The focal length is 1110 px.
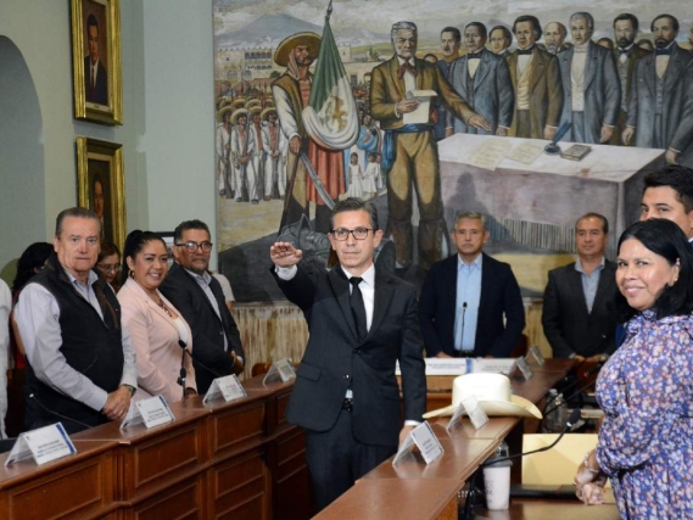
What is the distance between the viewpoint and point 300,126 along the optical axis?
8746 mm

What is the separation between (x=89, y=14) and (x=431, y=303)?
3.27 meters

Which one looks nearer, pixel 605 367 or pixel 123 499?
pixel 605 367

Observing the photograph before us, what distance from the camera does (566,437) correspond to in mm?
3967

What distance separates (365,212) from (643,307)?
128 centimetres

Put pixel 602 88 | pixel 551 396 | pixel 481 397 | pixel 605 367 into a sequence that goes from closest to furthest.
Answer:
pixel 605 367 → pixel 481 397 → pixel 551 396 → pixel 602 88

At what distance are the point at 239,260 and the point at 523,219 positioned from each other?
2.26 m

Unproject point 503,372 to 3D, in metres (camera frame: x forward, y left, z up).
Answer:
(5.83, -0.83, -0.59)

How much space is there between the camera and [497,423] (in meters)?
3.80

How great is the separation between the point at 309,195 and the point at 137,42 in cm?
188

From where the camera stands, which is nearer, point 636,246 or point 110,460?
point 636,246

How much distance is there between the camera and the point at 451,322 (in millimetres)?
6947

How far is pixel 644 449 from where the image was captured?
283 centimetres

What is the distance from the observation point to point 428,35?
858cm

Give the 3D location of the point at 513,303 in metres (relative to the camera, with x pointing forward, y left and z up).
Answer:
(6.91, -1.04, -0.27)

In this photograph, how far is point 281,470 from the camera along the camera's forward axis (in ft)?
18.4

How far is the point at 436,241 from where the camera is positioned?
852cm

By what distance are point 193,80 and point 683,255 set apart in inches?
256

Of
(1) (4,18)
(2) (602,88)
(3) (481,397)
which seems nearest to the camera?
(3) (481,397)

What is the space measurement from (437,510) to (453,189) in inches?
240

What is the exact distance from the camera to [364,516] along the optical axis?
8.25 ft

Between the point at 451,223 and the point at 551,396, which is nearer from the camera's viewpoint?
the point at 551,396

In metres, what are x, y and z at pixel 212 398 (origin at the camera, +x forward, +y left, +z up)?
(5.01, 0.61, -0.63)
